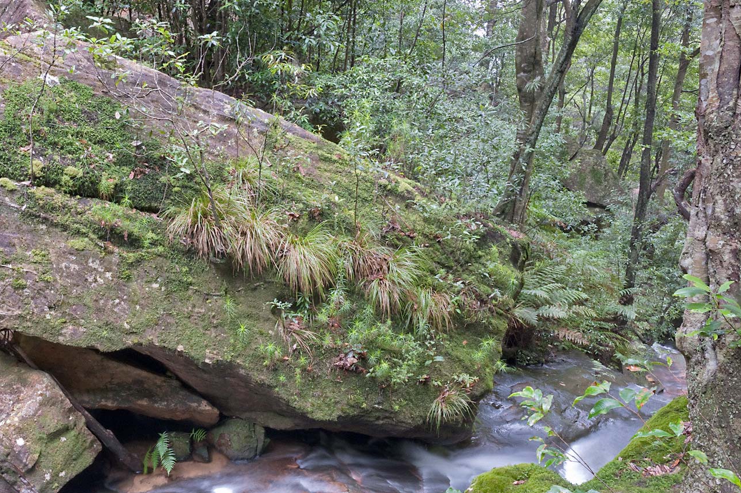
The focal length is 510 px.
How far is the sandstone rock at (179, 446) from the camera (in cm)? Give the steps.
Opposite edges: (179, 431), (179, 461)
Real span ≈ 32.5 cm
Span in the image = 461 - 431 = 30 px
Distance = focal length × real span / span in the image = 510 × 32.5 / 30 = 552.5 cm
